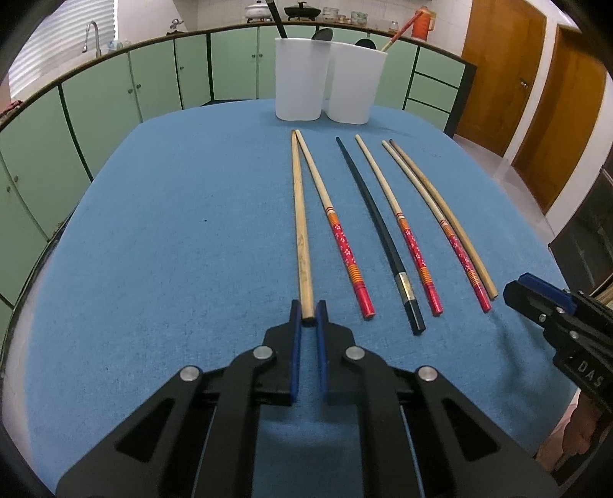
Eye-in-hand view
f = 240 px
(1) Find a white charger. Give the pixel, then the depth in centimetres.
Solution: This photo doesn't show any white charger.
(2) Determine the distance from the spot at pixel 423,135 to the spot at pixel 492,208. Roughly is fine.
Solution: roughly 18cm
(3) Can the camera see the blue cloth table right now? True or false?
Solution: true
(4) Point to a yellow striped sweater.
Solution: I don't see a yellow striped sweater.
